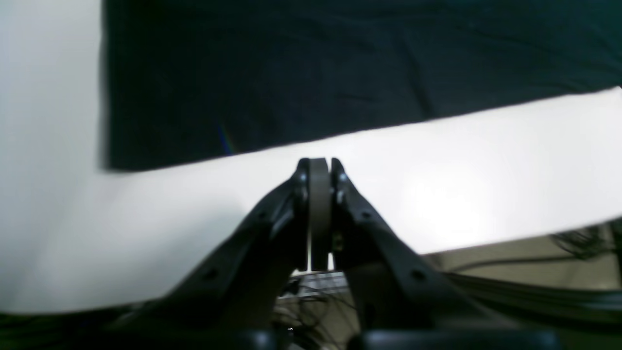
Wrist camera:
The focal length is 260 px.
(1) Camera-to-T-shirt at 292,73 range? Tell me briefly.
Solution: Approximately 19.5 centimeters.
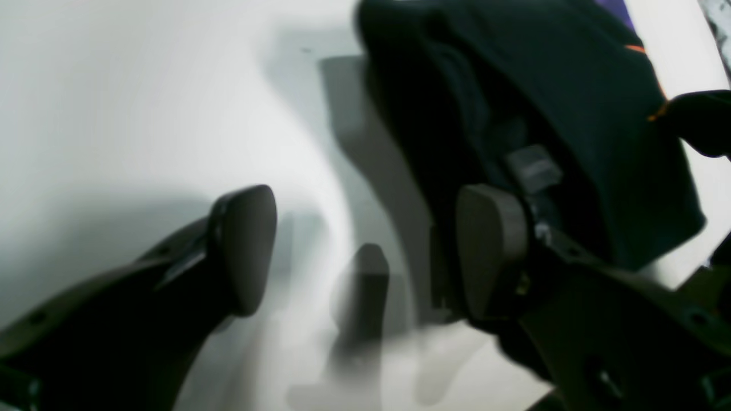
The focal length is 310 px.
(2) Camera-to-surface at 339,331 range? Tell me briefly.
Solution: Approximately 14.3 centimeters.
